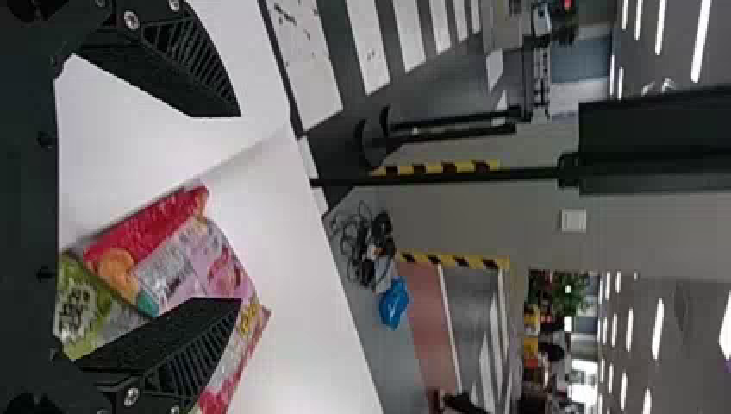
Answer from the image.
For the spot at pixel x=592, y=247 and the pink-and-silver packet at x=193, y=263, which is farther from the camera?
Probably the spot at pixel x=592, y=247.

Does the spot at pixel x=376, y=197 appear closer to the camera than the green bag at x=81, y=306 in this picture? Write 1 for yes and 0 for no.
0

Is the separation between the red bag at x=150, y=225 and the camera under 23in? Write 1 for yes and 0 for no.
1

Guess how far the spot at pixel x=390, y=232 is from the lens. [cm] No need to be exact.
The camera is 251cm from the spot at pixel x=390, y=232.

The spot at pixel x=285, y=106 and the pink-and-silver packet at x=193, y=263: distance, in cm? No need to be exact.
~26cm

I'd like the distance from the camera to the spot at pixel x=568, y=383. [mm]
It's 10474mm away.

